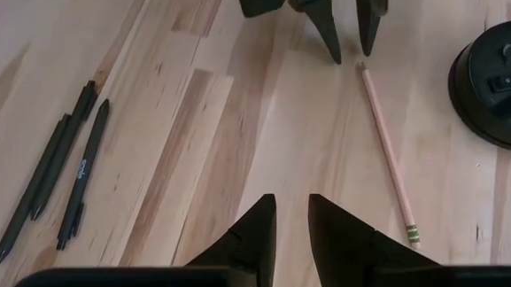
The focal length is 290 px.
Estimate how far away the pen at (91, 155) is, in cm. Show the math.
Real span ≈ 14.6 cm
Endpoints: (63, 249), (108, 102)
Apparent span = √((108 − 63)² + (249 − 102)²) = 154 px
Distance = focal length × real span ÷ apparent span = 290 × 14.6 ÷ 154 = 27.5 cm
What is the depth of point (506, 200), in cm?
26.4
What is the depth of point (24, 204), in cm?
26.2
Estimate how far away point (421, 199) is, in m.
0.268
